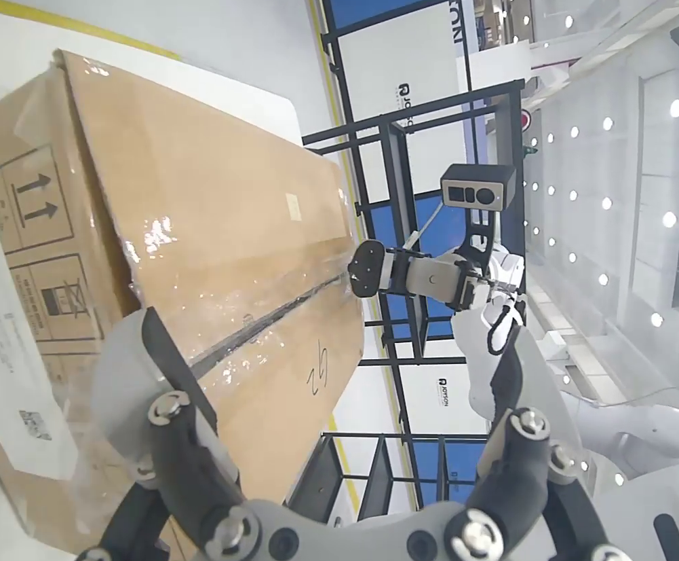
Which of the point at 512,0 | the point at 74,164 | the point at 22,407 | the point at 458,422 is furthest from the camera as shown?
the point at 512,0

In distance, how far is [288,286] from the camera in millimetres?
233

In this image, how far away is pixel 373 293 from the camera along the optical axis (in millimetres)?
339

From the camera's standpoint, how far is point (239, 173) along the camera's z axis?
0.190m

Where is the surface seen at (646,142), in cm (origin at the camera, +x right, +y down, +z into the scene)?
(408.7, -186.3, 410.8)

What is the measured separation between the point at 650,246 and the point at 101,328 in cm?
599.2

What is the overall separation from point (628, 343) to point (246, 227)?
6.338 m

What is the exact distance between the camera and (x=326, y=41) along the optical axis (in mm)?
2772

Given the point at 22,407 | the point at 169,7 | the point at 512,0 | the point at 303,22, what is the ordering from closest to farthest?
the point at 22,407, the point at 169,7, the point at 303,22, the point at 512,0

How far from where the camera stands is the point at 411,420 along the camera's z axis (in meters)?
3.475

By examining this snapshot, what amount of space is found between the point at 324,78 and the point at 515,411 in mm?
3086

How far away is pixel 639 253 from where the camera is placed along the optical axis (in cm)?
432.7

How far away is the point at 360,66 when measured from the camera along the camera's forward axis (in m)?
2.784

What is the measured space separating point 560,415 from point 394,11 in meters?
3.302

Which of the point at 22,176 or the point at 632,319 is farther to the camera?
the point at 632,319

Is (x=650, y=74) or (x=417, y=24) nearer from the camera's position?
(x=417, y=24)

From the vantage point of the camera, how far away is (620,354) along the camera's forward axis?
15.063 feet

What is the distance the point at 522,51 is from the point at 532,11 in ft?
2.677

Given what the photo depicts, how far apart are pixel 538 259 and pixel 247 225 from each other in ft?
22.826

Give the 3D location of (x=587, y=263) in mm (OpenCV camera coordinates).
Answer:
(4115, -308, 5150)

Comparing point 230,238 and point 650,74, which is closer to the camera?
point 230,238

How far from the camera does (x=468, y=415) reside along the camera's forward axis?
3.228m

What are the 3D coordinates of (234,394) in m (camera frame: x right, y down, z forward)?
(-0.054, 0.058, 0.163)
